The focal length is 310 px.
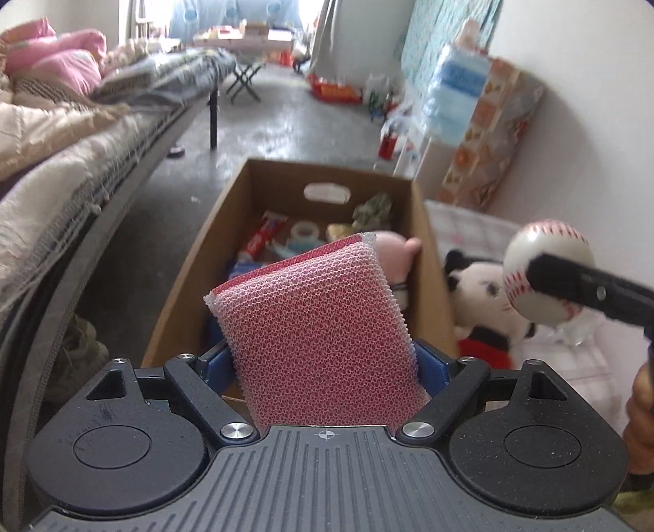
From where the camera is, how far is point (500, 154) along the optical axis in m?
0.819

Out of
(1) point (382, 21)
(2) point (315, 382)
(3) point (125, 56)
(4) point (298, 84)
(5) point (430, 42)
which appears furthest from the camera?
(4) point (298, 84)

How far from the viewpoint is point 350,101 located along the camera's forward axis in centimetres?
210.6

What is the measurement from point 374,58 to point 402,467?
2.583 meters

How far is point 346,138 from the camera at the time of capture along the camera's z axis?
165.5 centimetres

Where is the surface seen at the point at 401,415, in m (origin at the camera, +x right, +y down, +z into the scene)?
(0.029, 0.057, 0.111)

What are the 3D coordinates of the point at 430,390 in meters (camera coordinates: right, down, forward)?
(0.038, 0.045, 0.106)

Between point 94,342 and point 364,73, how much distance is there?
2.441 m

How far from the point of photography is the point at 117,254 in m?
0.858

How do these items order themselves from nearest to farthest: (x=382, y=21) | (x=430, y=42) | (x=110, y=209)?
(x=110, y=209) < (x=430, y=42) < (x=382, y=21)

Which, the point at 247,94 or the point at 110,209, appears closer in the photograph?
the point at 110,209

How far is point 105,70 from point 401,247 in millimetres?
996

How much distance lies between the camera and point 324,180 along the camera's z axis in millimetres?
465

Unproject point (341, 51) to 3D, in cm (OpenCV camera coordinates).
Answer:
(9.4, -171.6, 195.5)

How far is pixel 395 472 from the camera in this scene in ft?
0.157

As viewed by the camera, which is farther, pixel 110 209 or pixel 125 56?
pixel 125 56

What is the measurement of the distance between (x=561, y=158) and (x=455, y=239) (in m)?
0.536

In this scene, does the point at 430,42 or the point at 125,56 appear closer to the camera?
the point at 125,56

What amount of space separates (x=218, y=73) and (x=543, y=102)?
1.134 m

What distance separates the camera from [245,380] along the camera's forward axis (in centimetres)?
10.7

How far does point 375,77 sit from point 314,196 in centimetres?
206.9

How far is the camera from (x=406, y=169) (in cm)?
126.8

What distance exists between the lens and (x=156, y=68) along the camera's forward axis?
605 millimetres
